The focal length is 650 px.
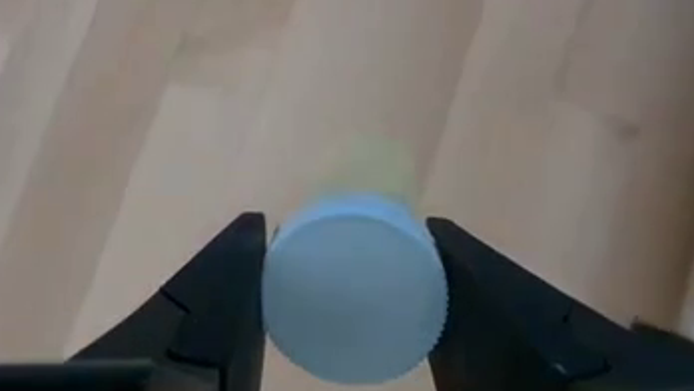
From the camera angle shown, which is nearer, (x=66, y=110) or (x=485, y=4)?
(x=66, y=110)

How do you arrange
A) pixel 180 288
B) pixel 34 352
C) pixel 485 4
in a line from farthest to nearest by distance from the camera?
pixel 485 4 > pixel 34 352 > pixel 180 288

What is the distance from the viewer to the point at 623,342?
0.069 meters

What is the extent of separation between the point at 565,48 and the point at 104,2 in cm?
23.8

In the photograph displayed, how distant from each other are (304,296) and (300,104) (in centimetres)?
24.0

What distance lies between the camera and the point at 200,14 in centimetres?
31.9

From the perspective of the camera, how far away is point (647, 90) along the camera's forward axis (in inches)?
13.30

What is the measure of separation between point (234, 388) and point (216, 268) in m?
0.015

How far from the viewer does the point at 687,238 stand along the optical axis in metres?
0.336

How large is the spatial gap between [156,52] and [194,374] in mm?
283

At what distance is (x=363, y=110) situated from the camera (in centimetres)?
32.4

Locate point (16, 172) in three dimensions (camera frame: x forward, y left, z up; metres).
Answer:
(0.308, 0.165, 0.011)

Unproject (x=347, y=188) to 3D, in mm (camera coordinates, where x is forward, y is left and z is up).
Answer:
(323, 0, 4)

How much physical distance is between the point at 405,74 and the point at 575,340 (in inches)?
10.58

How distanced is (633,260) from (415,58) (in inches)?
5.76

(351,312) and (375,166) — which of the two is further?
(375,166)

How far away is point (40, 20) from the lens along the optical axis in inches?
12.25

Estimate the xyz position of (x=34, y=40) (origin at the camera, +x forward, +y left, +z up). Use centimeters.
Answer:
(31.1, 15.9, 7.8)

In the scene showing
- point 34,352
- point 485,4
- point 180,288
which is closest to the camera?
point 180,288

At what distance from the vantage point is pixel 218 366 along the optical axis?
0.223ft

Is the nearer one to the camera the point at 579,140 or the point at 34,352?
the point at 34,352

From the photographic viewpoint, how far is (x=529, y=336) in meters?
0.072

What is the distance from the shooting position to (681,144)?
0.338m
